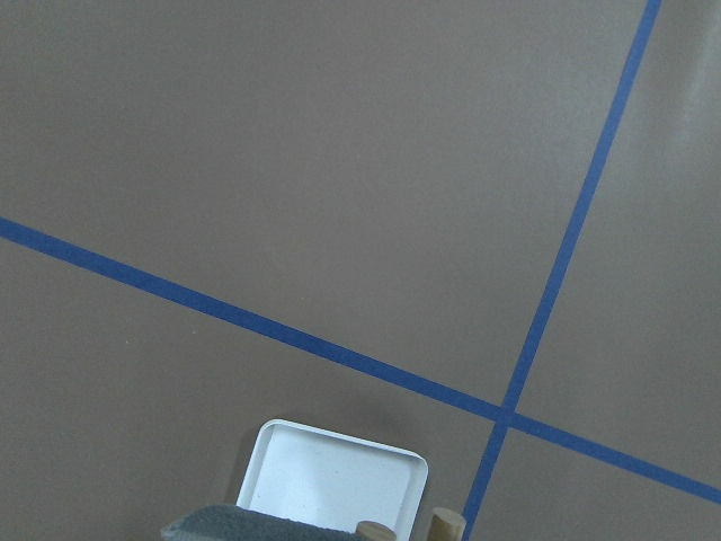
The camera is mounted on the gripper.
Q: Could you work out the distance between the spot at x=125, y=244 and the spot at x=166, y=213? Answer in mm.
A: 27
Q: Could you estimate how far the spot at x=64, y=232 is from the camera? Answer in mm.
A: 284
Q: What's the distance to the spot at x=166, y=213 from the camera position? Answer in mm.
A: 295
Q: The spot at x=596, y=152 is how far from the spot at x=64, y=232? Answer in mm.
A: 334
